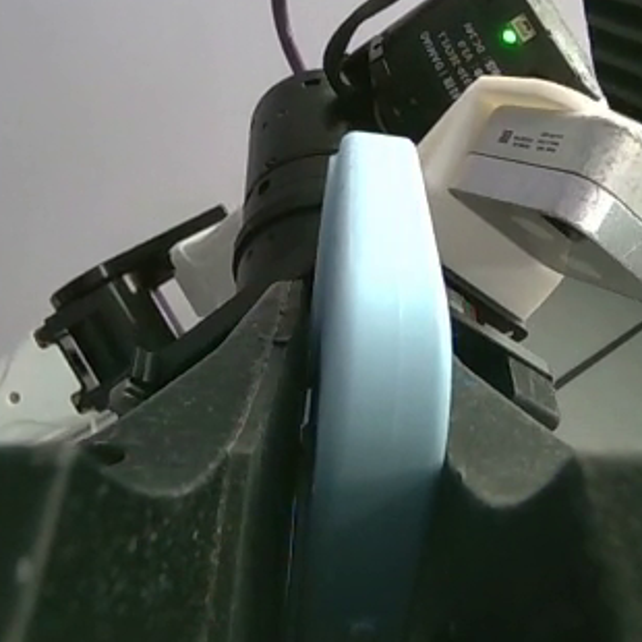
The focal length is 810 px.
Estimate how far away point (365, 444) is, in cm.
8.0
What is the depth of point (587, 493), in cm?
3.3
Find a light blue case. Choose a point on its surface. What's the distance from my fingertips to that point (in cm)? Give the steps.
Where the fingertips would meet: at (341, 306), depth: about 14.9 cm
Light blue case: at (382, 371), depth: about 8.3 cm
Ahead = object depth - fingertip depth = 8.3 - 14.9 = -6.6 cm
Right of the fingertips: about 0.5 cm
Down from the fingertips: about -0.1 cm
Distance = sqrt(ahead^2 + right^2 + down^2) = sqrt((-6.6)^2 + 0.5^2 + (-0.1)^2) = 6.6 cm
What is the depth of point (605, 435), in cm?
300.0
